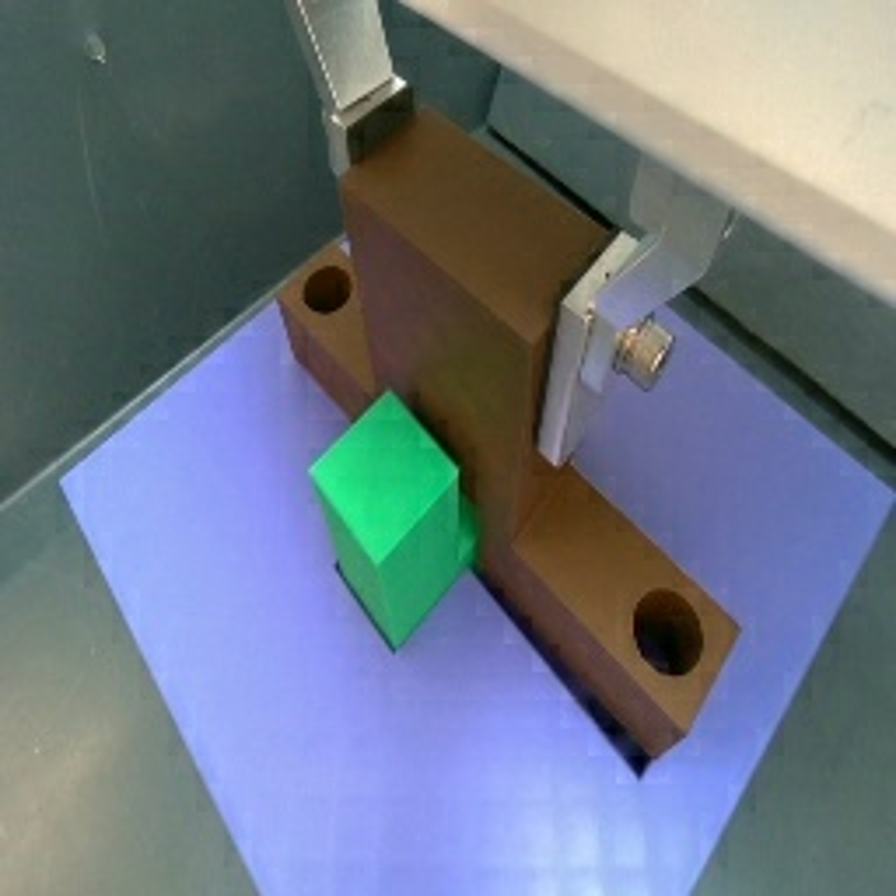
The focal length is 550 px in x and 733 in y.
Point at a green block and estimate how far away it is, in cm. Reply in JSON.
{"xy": [386, 509], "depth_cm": 14.6}
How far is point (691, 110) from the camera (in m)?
0.066
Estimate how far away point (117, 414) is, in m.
0.291
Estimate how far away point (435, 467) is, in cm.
15.2
